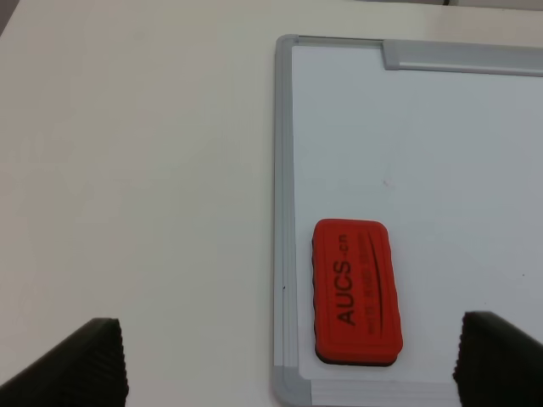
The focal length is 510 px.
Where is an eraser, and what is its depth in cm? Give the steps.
Pixel: (356, 293)
Opposite edges: (352, 220), (360, 365)
Size in pixels = sqrt((360 - 352)^2 + (365 - 220)^2) = 145 px
Actual size ≈ 11.2 cm
Distance from the camera = focal length * actual size / size in pixels = 510 * 11.2 / 145 = 39.4 cm
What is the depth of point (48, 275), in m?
0.385
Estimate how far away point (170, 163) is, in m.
0.463
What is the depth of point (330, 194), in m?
0.452
